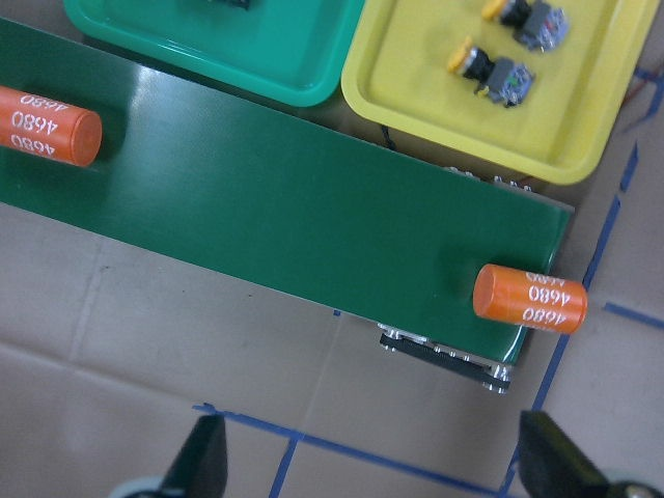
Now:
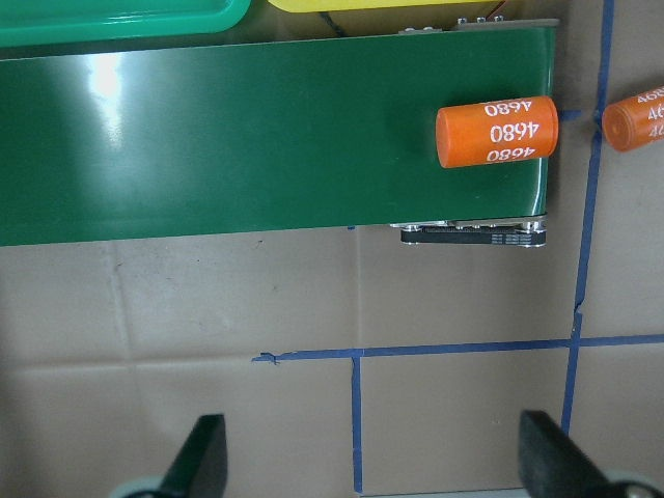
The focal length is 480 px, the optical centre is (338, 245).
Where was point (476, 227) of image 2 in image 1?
[451, 355]
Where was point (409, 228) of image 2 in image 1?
[390, 334]
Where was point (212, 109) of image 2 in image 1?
[265, 166]
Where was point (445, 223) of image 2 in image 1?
[426, 341]
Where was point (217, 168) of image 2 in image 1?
[247, 217]
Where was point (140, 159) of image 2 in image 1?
[183, 182]
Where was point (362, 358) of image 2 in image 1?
[299, 442]
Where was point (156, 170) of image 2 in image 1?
[192, 197]
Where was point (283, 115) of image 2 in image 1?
[324, 195]
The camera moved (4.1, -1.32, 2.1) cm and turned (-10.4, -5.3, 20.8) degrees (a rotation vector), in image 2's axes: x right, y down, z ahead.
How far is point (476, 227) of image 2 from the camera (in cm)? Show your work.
In image 1: (451, 355)
Lens distortion: small
Without the rotation = (451, 355) rotated by (10.4, 5.3, -20.8) degrees = (513, 214)
Disparity in x = 513 - 476 = 37 px
Pixels from centre = 513 - 338 = 175 px
Depth = (focal length * move right - pixels from centre * move ahead) / disparity = (480 * 4.1 - 175 * 2.1) / 37 = (1968 - 367.5) / 37 = 1600.5 / 37 = 43.3 cm
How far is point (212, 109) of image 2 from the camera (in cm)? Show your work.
In image 1: (265, 166)
Lens distortion: small
Without the rotation = (265, 166) rotated by (10.4, 5.3, -20.8) degrees = (267, 101)
Disparity in x = 267 - 212 = 55 px
Pixels from centre = 267 - 338 = -71 px
Depth = (focal length * move right - pixels from centre * move ahead) / disparity = (480 * 4.1 - (-71) * 2.1) / 55 = (1968 - (-149.1)) / 55 = 2117.1 / 55 = 38.5 cm
